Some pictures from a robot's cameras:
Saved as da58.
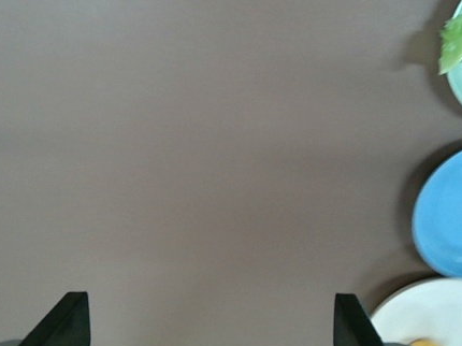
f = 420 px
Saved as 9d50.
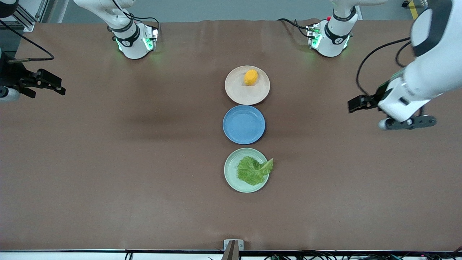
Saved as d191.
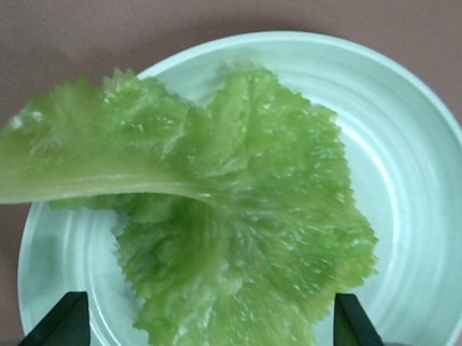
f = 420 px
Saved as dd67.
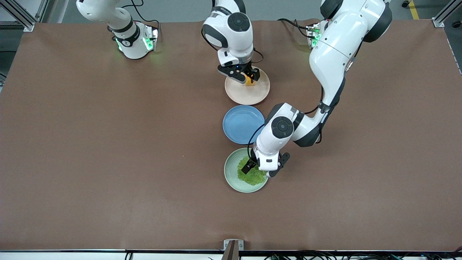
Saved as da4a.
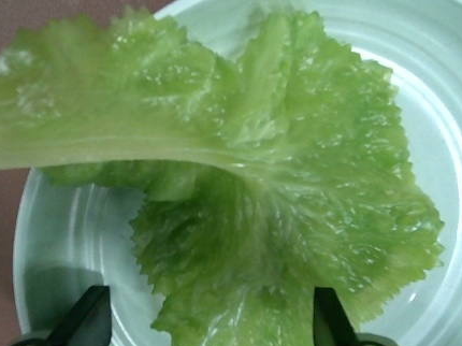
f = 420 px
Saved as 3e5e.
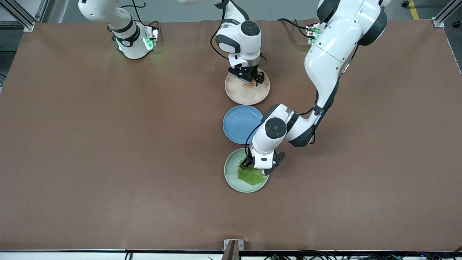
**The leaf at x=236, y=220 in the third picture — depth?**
16.0 centimetres

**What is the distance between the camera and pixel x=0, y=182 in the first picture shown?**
54.5 centimetres

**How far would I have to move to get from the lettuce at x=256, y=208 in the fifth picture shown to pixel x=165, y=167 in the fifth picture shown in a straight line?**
3.1 centimetres

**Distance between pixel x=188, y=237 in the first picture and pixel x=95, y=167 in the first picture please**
15.3 centimetres

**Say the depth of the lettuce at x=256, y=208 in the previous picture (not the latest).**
12.9 centimetres

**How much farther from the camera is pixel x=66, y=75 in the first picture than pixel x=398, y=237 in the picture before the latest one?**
34.9 centimetres

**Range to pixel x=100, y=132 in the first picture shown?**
52.3 centimetres

